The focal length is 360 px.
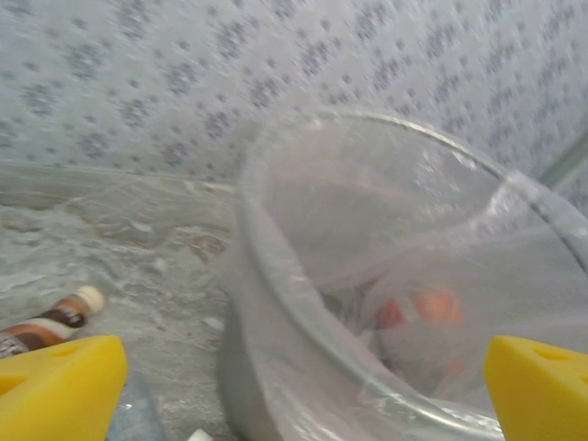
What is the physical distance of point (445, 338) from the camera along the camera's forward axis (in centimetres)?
35.9

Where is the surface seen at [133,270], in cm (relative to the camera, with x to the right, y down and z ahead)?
(-21.0, 6.3, 45.6)

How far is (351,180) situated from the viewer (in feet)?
1.215

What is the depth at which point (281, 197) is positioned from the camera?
1.101ft

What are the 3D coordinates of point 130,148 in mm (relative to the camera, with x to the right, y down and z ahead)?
(-259, -112, 552)

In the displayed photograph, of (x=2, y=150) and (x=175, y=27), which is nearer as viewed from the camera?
(x=175, y=27)

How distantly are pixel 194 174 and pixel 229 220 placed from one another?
0.380ft

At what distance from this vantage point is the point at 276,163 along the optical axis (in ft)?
0.870

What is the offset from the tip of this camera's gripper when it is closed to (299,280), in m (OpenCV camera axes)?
(-0.001, -0.006, 0.082)

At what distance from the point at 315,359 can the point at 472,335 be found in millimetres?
213

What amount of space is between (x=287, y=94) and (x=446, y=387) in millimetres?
427

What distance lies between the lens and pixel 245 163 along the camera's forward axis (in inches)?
8.65

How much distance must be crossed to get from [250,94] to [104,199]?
26.0cm

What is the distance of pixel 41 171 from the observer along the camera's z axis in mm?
517

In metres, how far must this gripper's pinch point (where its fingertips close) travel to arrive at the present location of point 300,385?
0.112

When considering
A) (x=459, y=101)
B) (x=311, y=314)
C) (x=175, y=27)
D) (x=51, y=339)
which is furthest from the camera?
(x=459, y=101)

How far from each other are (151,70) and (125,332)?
1.084ft

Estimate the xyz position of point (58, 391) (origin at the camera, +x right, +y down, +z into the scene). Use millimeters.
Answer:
(-47, 34, 70)

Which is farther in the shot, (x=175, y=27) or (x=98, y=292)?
(x=175, y=27)

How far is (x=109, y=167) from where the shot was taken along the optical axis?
0.562m

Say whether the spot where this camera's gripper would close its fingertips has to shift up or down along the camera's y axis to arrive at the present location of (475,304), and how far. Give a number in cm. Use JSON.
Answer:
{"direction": "down", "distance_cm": 4.2}

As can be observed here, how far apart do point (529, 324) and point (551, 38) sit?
0.504 m

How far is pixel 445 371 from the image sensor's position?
33.5 centimetres

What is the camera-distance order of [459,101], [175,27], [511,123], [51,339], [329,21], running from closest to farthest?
[51,339] < [175,27] < [329,21] < [459,101] < [511,123]

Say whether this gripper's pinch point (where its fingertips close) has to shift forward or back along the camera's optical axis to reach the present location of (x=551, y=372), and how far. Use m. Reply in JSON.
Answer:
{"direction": "back", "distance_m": 0.023}

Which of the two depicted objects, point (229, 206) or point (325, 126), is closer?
point (325, 126)

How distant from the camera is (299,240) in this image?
396 millimetres
